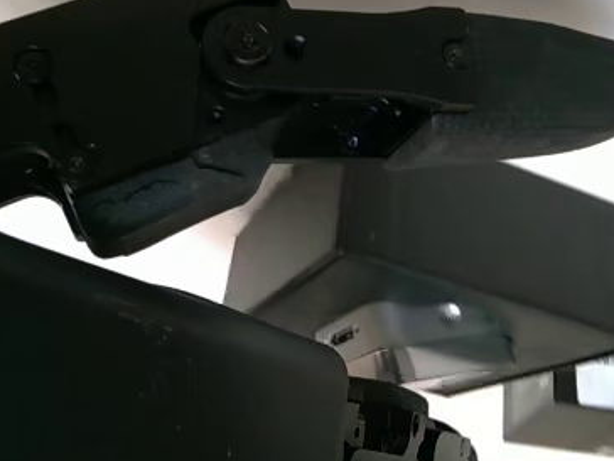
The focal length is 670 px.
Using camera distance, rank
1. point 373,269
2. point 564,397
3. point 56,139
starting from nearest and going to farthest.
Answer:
point 56,139
point 373,269
point 564,397

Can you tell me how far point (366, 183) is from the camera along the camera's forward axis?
0.15 m

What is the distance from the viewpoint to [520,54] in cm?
9.1

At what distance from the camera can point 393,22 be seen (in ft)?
0.28

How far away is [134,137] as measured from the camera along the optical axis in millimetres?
76

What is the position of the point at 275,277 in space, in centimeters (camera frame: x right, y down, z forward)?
(-0.8, 1.2, 16.9)

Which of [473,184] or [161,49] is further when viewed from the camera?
[473,184]

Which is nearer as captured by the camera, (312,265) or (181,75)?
(181,75)

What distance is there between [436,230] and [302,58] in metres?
0.08

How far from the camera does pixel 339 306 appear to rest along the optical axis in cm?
16.6

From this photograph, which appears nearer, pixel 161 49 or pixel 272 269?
pixel 161 49

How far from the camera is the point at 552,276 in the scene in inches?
6.26

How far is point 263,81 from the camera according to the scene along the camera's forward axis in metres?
0.08

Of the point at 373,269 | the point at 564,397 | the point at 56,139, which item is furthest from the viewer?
the point at 564,397

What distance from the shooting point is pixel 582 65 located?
0.309ft

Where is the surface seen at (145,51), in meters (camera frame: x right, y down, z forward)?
(-0.019, -0.022, 0.078)

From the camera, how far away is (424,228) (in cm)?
14.9

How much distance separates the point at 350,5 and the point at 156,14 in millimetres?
58

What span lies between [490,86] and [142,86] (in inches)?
1.79

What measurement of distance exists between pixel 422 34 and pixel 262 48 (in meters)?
0.02

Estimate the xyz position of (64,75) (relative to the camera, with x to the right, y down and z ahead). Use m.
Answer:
(-0.028, -0.018, 0.075)

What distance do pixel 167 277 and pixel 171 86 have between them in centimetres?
21.5
